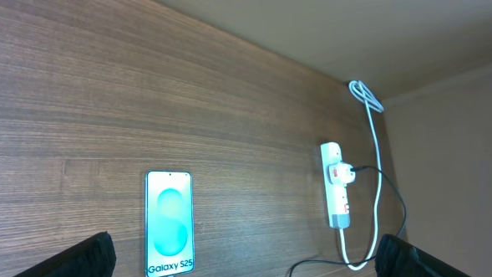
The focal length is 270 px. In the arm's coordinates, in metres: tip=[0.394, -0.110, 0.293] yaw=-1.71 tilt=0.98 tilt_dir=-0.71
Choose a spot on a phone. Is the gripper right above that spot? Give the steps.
Phone: at (169, 245)
Where the gripper would land: (90, 240)
Offset right in the image: about 0.100 m
Offset up in the image: about -0.005 m
Image right, in the arm's axes = (cos(yaw), sin(yaw)) = (cos(-1.71), sin(-1.71)) = (-0.139, -0.990)
Image up, in the arm's axes = (-sin(yaw), cos(yaw)) = (0.990, -0.139)
Move = offset right * image right + offset up * image up = 0.100 * (-0.139, -0.990) + (-0.005) * (0.990, -0.139) = (-0.019, -0.098) m
Goal = tip + move = (0.394, -0.110) + (-0.019, -0.098) = (0.375, -0.208) m
Length of the move = sqrt((-0.019)^2 + (-0.098)^2) = 0.100 m
Lined up (within 0.02 m)? 0.100 >= 0.02, so no
